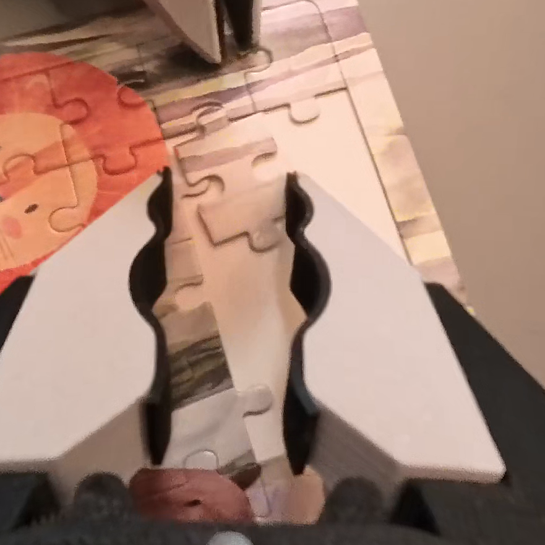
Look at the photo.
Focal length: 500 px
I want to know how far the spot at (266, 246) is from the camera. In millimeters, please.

156

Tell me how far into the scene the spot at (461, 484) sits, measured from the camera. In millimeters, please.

67

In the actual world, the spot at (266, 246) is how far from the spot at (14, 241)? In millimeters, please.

79

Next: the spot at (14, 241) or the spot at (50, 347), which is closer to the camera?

spot at (50, 347)

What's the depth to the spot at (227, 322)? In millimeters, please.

154

